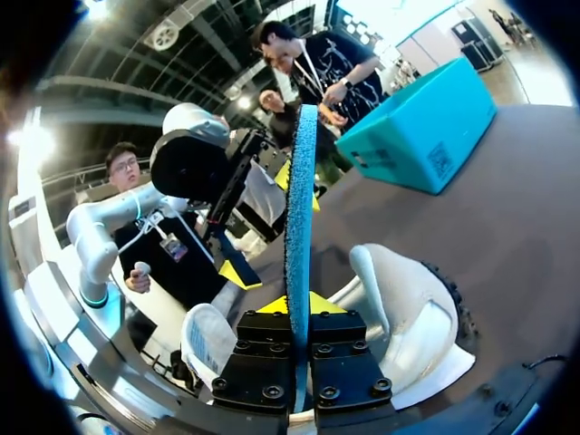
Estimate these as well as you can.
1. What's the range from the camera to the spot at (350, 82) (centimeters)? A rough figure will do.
66
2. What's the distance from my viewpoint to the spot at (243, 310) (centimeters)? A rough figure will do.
51
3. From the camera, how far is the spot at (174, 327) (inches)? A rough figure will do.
79
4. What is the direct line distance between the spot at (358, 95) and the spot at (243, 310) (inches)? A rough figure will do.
38
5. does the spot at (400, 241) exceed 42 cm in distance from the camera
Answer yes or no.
No.
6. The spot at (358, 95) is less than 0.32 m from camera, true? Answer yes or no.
No.
